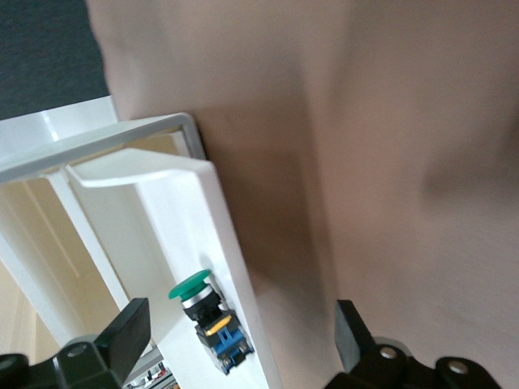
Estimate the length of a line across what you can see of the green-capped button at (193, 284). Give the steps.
Real size ~ 3.6 cm
Edge pixels: (172, 299), (210, 273)
Apparent size = sqrt((210 - 172)**2 + (299 - 273)**2) = 46 px
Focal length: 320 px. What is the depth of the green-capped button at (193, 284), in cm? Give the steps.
Depth = focal length * real size / apparent size = 320 * 3.6 / 46 = 25.0 cm
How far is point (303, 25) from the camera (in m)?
0.187
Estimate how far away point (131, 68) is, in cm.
50.6
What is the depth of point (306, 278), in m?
0.305
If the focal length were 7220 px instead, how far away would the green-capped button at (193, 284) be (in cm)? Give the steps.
Depth = focal length * real size / apparent size = 7220 * 3.6 / 46 = 565.0 cm
